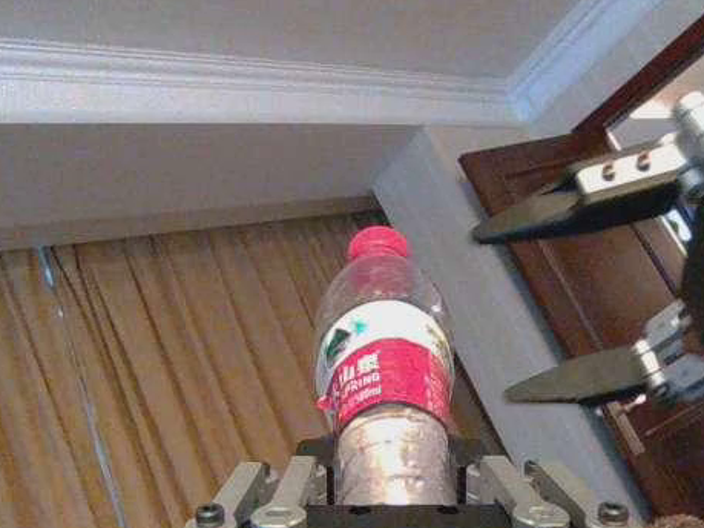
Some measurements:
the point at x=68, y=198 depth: 2.04 metres
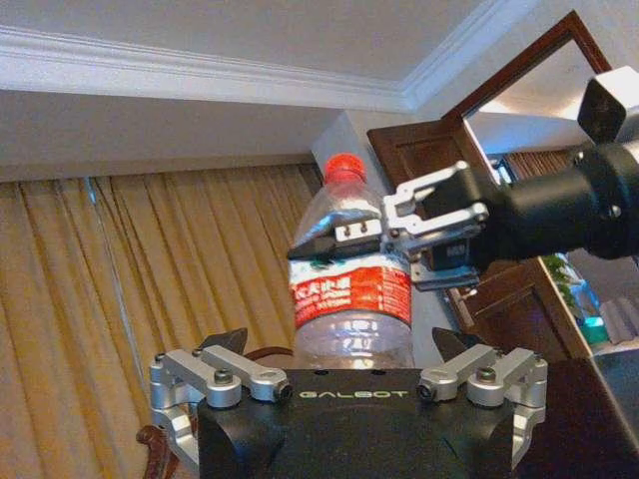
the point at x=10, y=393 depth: 1.68 metres
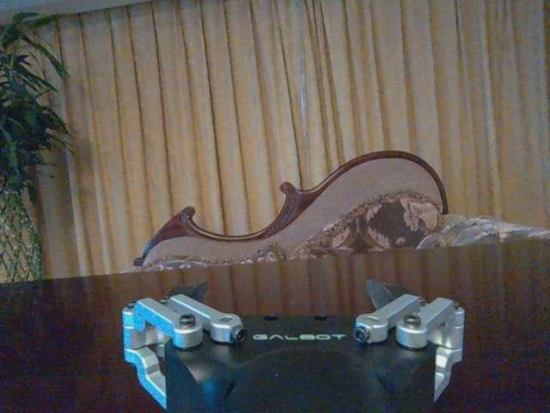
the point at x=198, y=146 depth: 2.36 metres
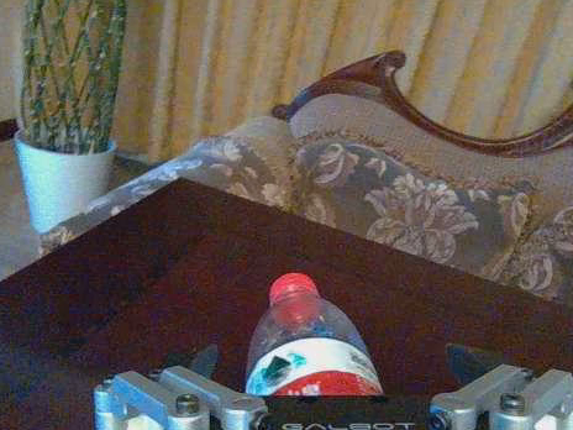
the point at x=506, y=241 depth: 1.33 metres
